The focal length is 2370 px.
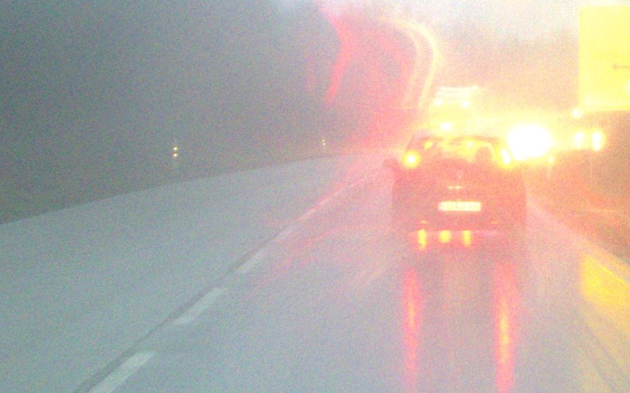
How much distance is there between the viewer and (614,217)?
2261 inches

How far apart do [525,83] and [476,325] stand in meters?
29.9

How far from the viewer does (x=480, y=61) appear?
57.6 m

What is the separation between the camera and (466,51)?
5776 cm

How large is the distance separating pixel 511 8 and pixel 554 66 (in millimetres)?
1753

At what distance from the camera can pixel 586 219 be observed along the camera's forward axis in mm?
57409

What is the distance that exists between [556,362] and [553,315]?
1.15 m

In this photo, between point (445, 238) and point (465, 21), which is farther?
point (465, 21)

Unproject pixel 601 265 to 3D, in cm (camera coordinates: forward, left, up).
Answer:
(5749, -696, -167)

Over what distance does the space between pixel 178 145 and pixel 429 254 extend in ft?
104

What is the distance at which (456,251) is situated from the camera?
28.1m

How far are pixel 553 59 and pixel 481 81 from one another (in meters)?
1.83

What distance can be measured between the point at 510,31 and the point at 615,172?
14.0 feet

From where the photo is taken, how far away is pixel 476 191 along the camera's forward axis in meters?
28.0

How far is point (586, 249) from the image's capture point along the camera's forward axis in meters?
57.5

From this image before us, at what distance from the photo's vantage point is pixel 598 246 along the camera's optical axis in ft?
188

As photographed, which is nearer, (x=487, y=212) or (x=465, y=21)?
(x=487, y=212)

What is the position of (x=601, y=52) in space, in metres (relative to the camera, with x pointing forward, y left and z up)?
(57.25, -6.96, 3.49)

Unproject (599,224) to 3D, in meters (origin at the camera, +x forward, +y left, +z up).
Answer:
(57.44, -6.92, -0.69)

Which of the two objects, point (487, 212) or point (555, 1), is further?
point (555, 1)

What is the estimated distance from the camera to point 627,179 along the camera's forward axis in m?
57.3
